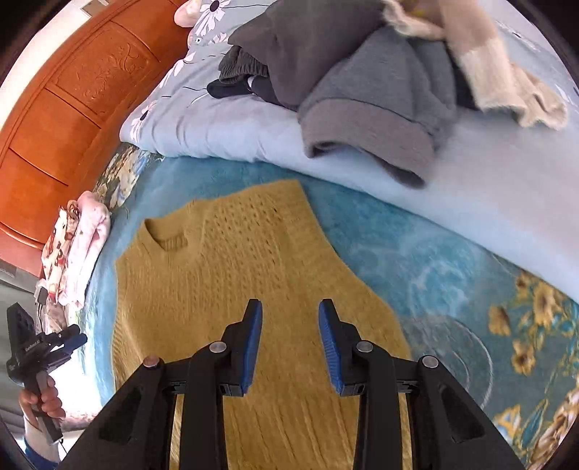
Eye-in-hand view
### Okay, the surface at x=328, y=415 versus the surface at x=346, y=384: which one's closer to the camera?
surface at x=346, y=384

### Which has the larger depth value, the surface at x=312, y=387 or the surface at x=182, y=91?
surface at x=182, y=91

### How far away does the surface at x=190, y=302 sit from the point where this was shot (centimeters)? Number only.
23.6

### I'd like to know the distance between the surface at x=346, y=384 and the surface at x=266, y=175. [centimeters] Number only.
25.4

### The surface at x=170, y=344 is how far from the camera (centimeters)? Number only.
22.4

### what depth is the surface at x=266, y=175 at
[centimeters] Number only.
27.0

